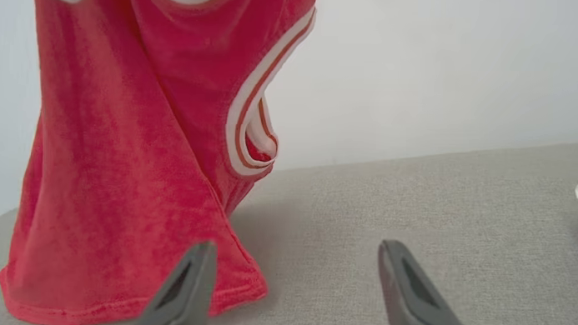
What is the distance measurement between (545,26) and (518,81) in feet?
0.234

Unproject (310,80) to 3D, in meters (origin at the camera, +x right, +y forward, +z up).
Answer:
(0.032, 0.610, 0.118)

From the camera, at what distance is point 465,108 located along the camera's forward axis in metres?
0.571

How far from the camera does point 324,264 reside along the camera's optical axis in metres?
0.313

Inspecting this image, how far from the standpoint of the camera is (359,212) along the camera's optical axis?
0.368m

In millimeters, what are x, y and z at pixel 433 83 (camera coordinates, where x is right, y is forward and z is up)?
(200, 567, 108)

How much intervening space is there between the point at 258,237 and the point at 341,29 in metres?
0.332

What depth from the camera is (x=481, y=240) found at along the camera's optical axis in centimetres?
29.8

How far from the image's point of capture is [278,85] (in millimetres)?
624

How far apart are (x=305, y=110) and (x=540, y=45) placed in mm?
324

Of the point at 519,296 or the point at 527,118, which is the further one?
the point at 527,118

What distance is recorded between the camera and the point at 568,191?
334mm

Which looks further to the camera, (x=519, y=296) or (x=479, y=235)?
(x=479, y=235)

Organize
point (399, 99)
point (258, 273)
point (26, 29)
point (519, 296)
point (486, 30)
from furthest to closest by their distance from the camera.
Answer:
point (26, 29) > point (399, 99) > point (486, 30) > point (258, 273) > point (519, 296)

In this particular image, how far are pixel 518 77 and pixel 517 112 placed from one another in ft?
0.165

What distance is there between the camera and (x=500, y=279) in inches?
10.25

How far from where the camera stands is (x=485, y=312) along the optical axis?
0.241 m

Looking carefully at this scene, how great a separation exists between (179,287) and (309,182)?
36.7cm

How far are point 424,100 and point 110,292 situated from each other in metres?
0.466

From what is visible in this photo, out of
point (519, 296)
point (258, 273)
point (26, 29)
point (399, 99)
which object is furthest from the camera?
point (26, 29)

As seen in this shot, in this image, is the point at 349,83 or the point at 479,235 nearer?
the point at 479,235

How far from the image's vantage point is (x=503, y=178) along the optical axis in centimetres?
37.4

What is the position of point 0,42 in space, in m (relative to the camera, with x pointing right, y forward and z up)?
(-0.486, 0.721, 0.202)
